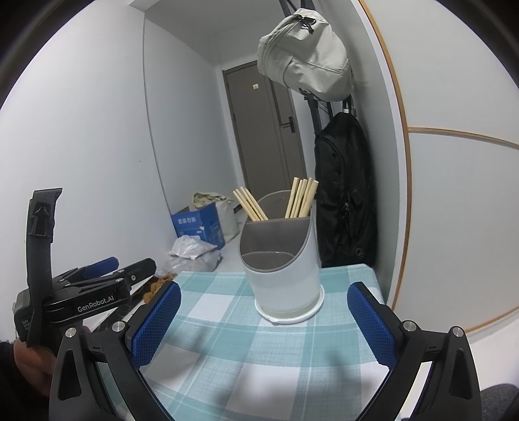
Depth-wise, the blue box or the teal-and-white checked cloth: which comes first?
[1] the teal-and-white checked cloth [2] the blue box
1
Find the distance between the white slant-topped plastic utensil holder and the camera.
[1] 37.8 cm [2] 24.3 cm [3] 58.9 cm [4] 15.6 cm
2
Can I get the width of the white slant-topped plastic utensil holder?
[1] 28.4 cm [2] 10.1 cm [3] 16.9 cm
2
